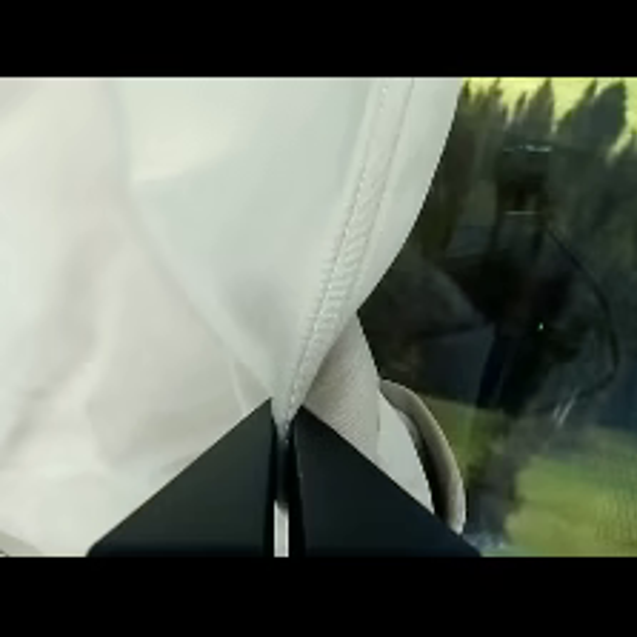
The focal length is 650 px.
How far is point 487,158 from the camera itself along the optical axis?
0.275 metres

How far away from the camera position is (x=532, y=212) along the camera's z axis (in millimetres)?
274

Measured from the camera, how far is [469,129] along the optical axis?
275 mm

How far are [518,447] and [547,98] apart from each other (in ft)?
0.475

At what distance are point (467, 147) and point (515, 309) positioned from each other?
71 millimetres

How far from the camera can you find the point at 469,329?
11.43 inches

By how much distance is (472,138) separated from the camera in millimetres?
275

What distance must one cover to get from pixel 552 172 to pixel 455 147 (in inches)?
1.55

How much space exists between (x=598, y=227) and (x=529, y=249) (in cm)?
2.6

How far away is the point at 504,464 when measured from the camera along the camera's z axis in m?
0.296

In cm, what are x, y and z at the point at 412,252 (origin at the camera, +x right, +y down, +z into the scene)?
(4.1, -2.9, 29.0)

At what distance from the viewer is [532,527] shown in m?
0.296

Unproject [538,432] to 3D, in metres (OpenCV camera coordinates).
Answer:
(0.095, 0.050, 0.289)

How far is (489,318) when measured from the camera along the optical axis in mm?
287

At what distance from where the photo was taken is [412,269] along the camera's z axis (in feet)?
0.956

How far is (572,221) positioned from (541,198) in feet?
0.050

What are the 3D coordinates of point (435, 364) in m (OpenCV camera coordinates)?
(0.052, 0.021, 0.297)

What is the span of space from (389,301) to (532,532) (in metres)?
0.122
